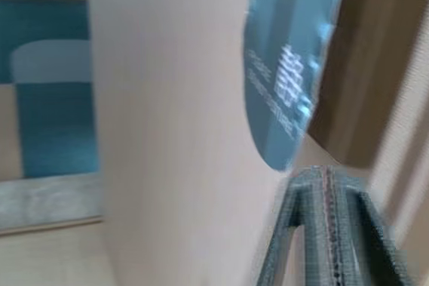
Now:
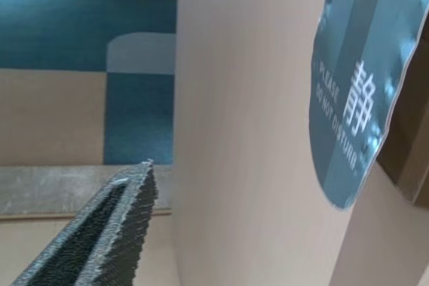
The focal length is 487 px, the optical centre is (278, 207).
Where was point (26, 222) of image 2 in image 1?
out of view
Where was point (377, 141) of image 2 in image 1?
[308, 109]
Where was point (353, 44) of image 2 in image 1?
[279, 31]
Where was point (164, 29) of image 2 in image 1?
[73, 35]
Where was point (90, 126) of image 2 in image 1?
[3, 140]
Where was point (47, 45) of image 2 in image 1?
out of view
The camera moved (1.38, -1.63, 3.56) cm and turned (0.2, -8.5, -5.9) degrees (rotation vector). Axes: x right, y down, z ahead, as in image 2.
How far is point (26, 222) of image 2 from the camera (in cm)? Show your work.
Match in image 1: out of view, so can't triangulate
Depth ≈ 131.9 cm
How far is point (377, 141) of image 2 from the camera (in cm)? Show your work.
Match in image 1: (308, 109)
Lens distortion: small
With the camera's turn undone = (308, 109) rotated by (-0.2, 8.5, 5.9) degrees = (392, 116)
Disparity in y = 116 - 141 = -25 px
Pixels from centre = 116 - 207 = -91 px
Depth = (focal length × move down - pixels from centre × move ahead) / disparity = (487 × (-1.63) - (-91) × 3.56) / (-25) = (-793.81 - (-323.96)) / (-25) = -469.85 / (-25) = 18.8 cm
